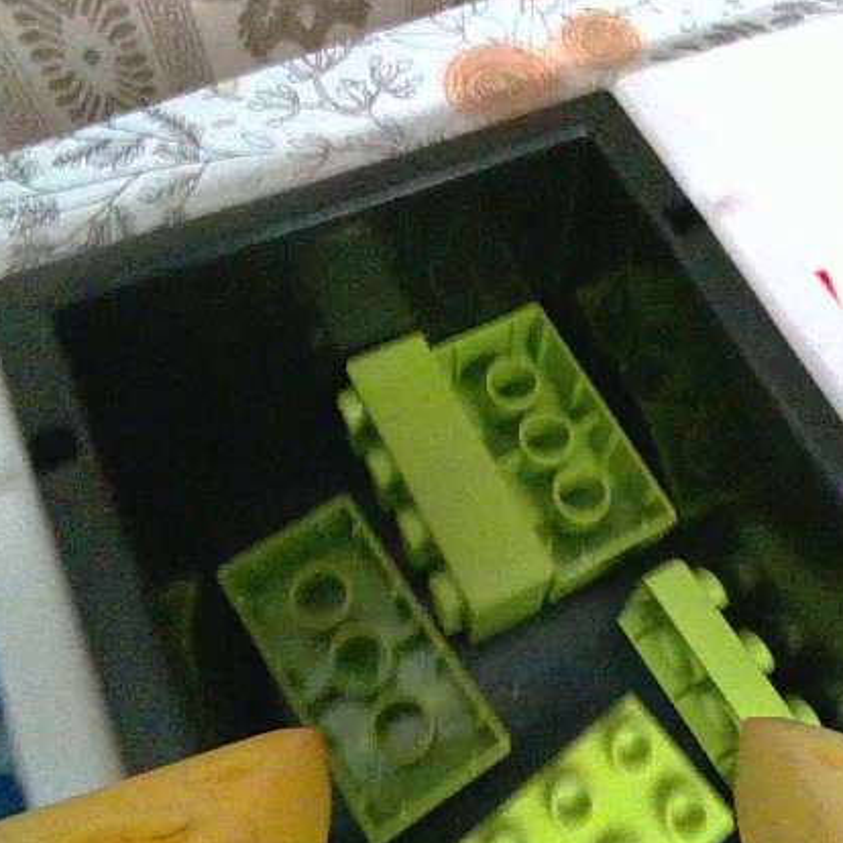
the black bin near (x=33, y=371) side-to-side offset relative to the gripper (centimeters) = left: 7.7
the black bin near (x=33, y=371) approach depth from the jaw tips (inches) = 1.9
